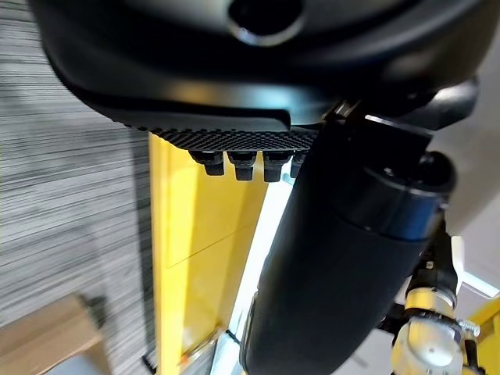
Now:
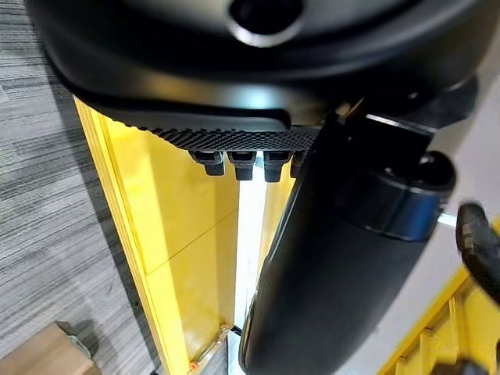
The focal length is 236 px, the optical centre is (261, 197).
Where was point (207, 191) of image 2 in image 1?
[235, 201]
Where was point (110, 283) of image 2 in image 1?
[129, 266]
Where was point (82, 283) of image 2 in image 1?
[106, 262]
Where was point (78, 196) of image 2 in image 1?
[125, 185]
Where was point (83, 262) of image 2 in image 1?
[112, 243]
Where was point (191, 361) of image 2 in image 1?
[183, 354]
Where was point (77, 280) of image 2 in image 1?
[103, 259]
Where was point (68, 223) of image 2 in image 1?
[110, 207]
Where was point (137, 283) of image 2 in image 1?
[156, 273]
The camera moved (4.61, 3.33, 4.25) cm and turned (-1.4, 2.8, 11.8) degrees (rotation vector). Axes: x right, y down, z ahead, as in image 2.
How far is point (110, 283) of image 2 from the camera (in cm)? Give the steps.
Same point in image 1: (129, 266)
Lens distortion: small
With the camera's turn undone = (129, 266) rotated by (1.4, -2.8, -11.8) degrees = (132, 289)
Disparity in x = 132 - 110 = 22 px
Pixels from centre = 132 - 261 = -129 px
Depth = (focal length × move right - pixels from centre × move ahead) / disparity = (236 × 4.61 - (-129) × 4.25) / 22 = (1087.96 - (-548.25)) / 22 = 1636.21 / 22 = 74.4 cm
